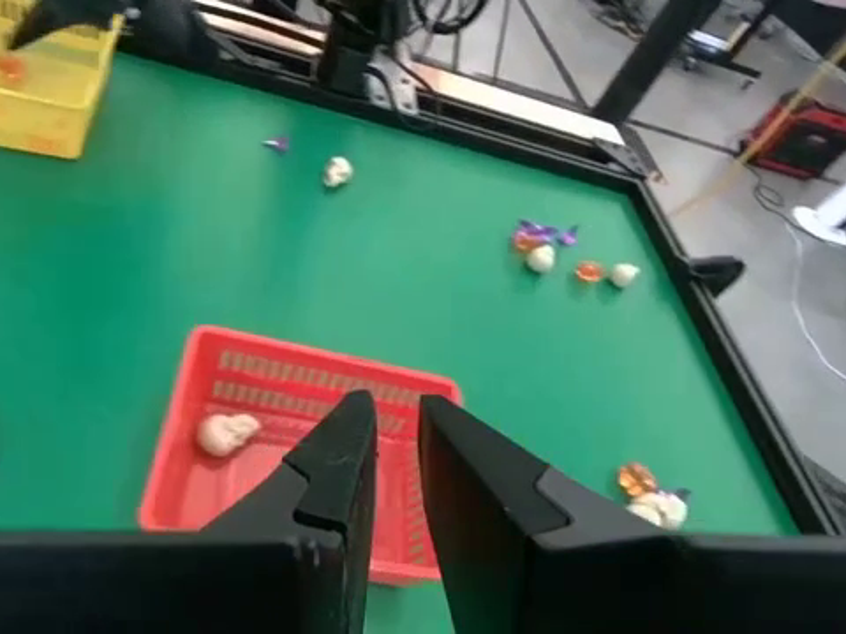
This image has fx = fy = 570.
The white trinket at <230, 434> — how far ahead of the fingertips along the approach axis, in cm? A rough figure will do. Return JSON.

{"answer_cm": 17}

The red tray at <286, 414> closer than 10cm to the fingertips? Return JSON.

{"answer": false}

To line the hand up with the white trinket at <230, 434>, how far left or right, and how far up or down, in cm? A rough figure will do. Return JSON. Use signs: + is right and up.

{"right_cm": -7, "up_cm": -11}

